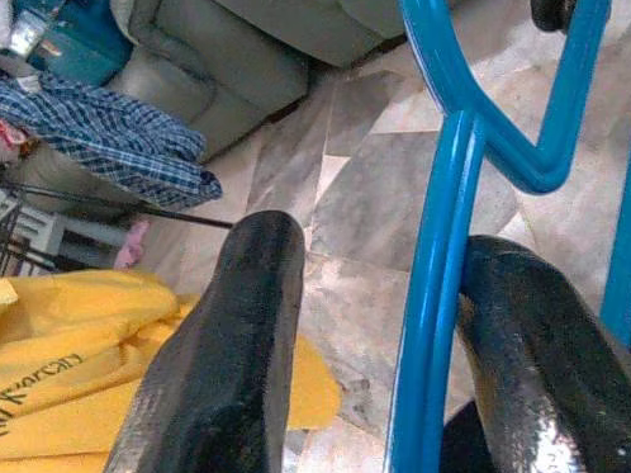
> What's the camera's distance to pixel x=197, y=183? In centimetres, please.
87.3cm.
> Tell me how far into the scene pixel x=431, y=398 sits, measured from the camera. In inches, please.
3.2in, roughly.
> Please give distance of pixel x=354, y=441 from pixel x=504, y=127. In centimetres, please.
About 95.1cm, straight-line.
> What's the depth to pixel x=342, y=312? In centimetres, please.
I'd say 108.2cm.
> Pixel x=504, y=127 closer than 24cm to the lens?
Yes.
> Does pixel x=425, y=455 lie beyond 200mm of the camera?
No.
